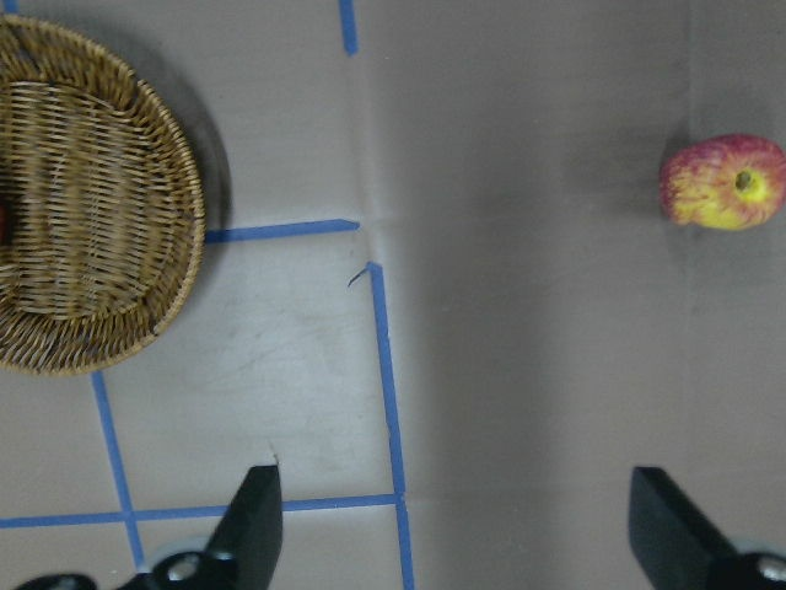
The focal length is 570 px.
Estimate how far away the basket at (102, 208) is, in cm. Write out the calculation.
True span ≈ 22.9 cm
Opposite edges: (102, 47), (102, 366)
Span in pixels = 366 − 47 = 319 px
Depth = focal length × true span ÷ span in pixels = 570 × 22.9 ÷ 319 = 40.9 cm
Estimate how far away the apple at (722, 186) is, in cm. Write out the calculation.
True span ≈ 6.3 cm
Opposite edges: (722, 135), (722, 229)
Span in pixels = 229 − 135 = 94 px
Depth = focal length × true span ÷ span in pixels = 570 × 6.3 ÷ 94 = 38.2 cm
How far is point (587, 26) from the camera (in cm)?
41.1
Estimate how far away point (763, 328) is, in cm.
45.6
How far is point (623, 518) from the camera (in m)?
0.495
